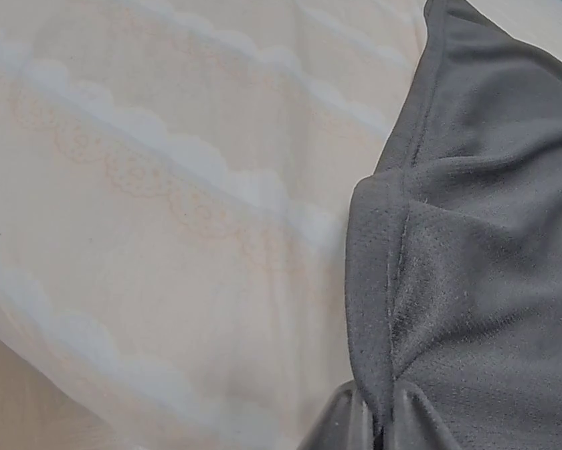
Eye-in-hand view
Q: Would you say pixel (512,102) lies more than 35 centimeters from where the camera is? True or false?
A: False.
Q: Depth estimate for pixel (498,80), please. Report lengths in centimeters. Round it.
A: 22
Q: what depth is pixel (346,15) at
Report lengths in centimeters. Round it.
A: 23
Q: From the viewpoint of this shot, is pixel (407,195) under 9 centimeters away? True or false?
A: False.
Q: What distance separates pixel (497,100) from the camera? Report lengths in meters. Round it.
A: 0.20
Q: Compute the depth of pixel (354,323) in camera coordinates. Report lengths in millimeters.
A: 110
